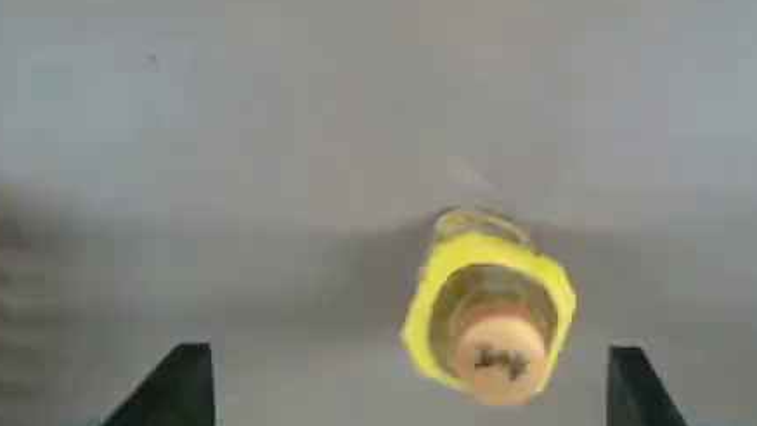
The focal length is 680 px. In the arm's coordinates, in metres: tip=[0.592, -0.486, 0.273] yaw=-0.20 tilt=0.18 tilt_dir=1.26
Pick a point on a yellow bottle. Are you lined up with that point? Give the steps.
Yellow bottle: at (459, 348)
Spot straight below the gripper: (432, 259)
Offset right in the picture: about 0.012 m
Offset up in the picture: about -0.028 m
Picture right, in the arm's axes = (cos(yaw), sin(yaw)) = (cos(-0.20), sin(-0.20)) = (0.980, -0.199)
Picture up, in the arm's axes = (-sin(yaw), cos(yaw)) = (0.199, 0.980)
Move = offset right * picture right + offset up * picture up = 0.012 * (0.980, -0.199) + (-0.028) * (0.199, 0.980) = (0.006, -0.030) m
New position = tip + move = (0.592, -0.486) + (0.006, -0.030) = (0.598, -0.516) m
Distance to move = sqrt(0.006^2 + (-0.030)^2) = 0.031 m
Lined up (within 0.02 m)? 0.031 >= 0.02, so no
